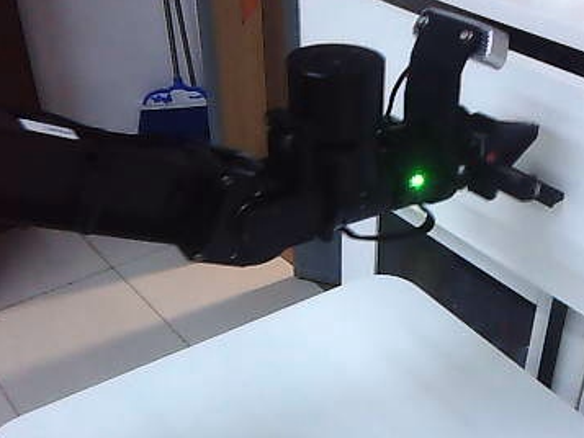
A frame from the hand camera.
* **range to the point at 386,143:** 0.501m.
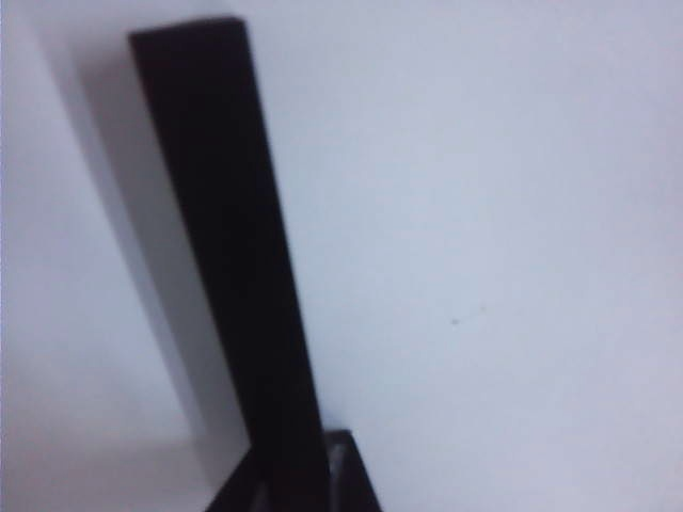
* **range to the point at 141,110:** 0.073m.
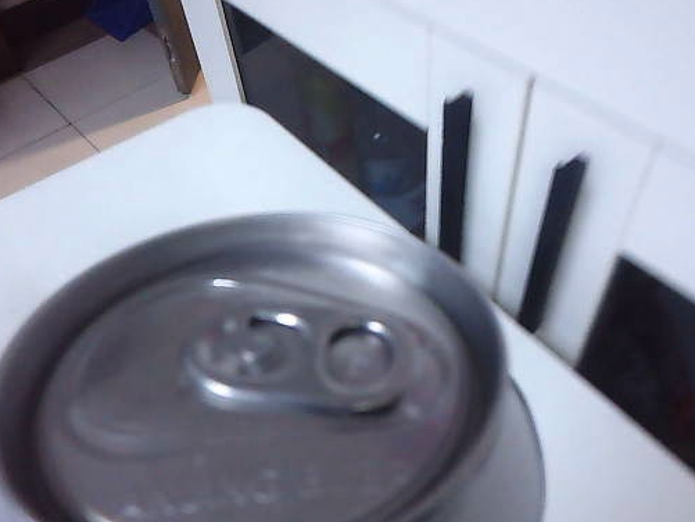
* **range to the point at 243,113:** 0.509m.
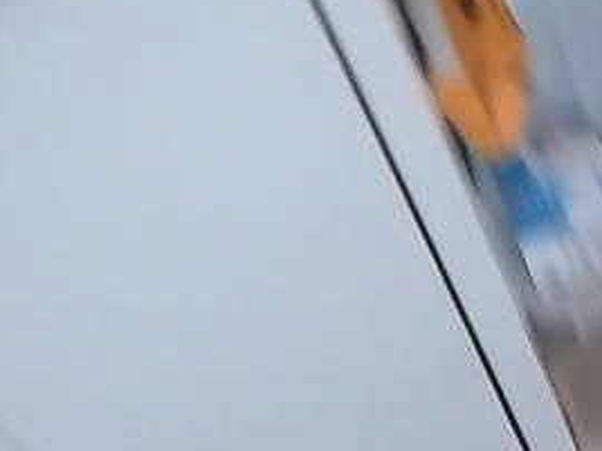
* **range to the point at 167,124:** 0.337m.
